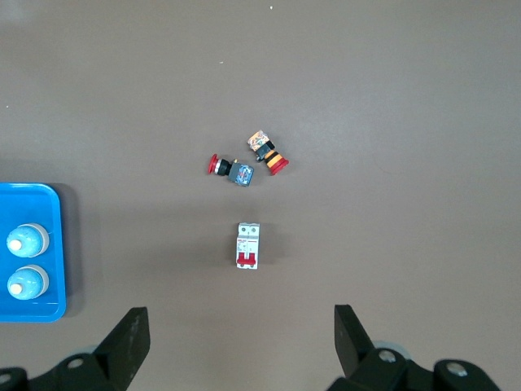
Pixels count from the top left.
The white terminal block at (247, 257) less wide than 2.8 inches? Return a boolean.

True

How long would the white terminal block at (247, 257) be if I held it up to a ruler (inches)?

3 inches

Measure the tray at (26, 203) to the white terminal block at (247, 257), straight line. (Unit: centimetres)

44 centimetres

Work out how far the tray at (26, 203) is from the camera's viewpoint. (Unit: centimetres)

59 centimetres

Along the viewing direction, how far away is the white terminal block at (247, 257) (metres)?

0.53 metres

